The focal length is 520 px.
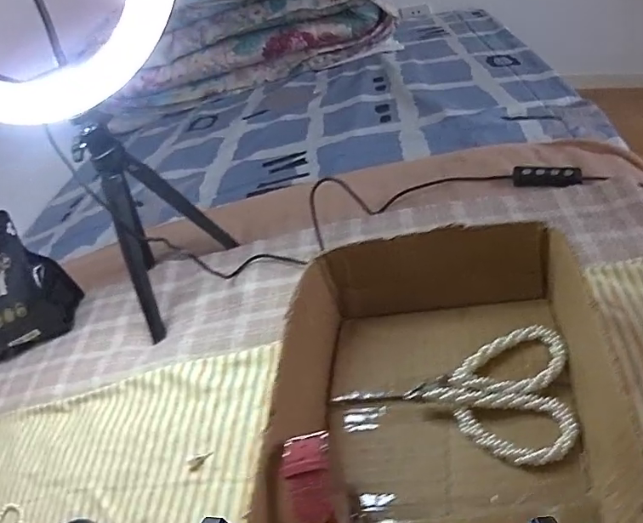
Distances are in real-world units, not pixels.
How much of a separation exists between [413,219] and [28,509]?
1.372 ft

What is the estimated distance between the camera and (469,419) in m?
0.280

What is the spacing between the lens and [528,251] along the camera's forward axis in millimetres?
332

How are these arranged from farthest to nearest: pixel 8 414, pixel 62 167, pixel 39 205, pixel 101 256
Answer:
pixel 62 167 → pixel 39 205 → pixel 101 256 → pixel 8 414

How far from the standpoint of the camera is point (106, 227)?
74.1 centimetres

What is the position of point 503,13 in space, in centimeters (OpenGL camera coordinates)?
(51.2, 79.0, -141.2)

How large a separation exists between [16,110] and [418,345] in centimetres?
38.8

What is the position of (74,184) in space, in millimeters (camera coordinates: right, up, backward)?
(-535, 191, -1053)

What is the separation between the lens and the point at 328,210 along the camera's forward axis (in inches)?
21.20

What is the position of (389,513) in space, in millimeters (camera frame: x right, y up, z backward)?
(35, -133, -253)

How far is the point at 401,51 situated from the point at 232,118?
0.404m

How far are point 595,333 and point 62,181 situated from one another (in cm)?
114.6

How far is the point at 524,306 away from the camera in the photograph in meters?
0.344

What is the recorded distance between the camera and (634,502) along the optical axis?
17.7 centimetres

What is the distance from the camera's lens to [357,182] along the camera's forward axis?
57.1cm

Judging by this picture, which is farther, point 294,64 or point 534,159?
point 294,64

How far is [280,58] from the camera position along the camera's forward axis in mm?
1105

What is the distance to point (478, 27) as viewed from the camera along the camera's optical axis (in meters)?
1.162

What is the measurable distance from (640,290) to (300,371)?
24.6 centimetres

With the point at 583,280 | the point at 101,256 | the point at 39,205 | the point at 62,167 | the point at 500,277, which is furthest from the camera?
the point at 62,167

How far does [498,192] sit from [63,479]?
18.12 inches

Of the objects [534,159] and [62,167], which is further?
[62,167]
